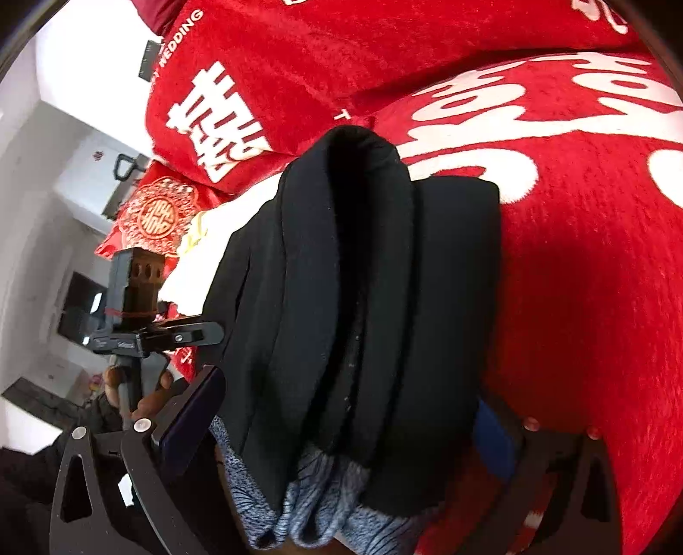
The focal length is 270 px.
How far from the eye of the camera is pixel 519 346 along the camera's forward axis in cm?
8.8

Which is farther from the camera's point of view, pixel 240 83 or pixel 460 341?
pixel 240 83

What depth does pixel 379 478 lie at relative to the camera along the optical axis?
7.4 centimetres

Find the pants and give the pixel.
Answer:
[364,278]

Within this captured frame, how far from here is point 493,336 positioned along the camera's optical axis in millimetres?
99

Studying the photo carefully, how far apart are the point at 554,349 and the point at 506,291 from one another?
35 mm

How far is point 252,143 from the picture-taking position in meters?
0.53

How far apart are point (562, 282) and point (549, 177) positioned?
6.5cm

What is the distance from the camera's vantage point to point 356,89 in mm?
363

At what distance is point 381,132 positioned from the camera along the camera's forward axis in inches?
11.75

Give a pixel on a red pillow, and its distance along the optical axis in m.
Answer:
[255, 85], 0.434 m

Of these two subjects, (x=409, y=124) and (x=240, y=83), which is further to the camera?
(x=240, y=83)

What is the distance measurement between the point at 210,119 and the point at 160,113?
27.5 cm

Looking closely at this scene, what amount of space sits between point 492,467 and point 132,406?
32.3cm

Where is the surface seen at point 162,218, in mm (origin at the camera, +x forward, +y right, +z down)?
(692, -567, -196)

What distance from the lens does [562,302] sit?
3.20 inches

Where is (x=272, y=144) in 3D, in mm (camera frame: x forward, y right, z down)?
(531, -152, -301)

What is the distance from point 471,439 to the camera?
78 mm
